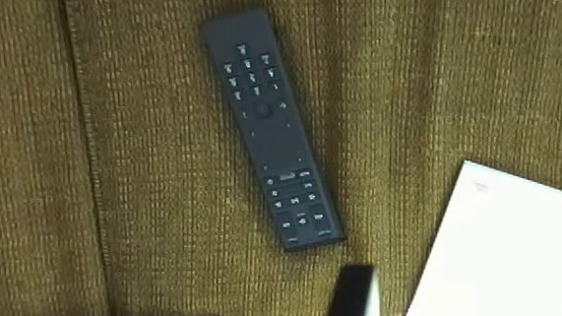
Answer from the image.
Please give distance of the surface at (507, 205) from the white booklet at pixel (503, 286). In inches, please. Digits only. 2.7
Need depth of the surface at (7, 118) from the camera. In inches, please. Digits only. 22.6
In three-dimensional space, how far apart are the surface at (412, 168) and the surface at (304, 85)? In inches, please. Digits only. 3.8
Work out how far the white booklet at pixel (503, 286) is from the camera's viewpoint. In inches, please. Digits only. 21.9
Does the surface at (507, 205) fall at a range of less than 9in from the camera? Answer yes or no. no
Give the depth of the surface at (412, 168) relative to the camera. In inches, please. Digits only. 21.2
